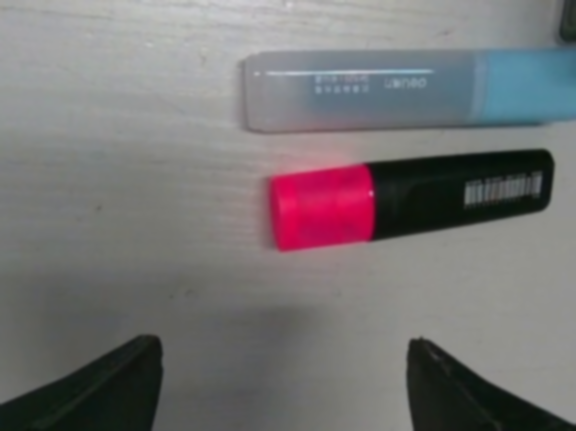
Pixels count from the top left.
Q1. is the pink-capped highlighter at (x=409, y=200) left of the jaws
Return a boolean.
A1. False

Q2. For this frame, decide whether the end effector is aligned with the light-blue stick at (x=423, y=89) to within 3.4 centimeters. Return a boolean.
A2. False

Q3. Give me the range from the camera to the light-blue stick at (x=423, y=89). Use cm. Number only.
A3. 17.1

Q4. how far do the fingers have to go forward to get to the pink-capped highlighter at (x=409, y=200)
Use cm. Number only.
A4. 5.9

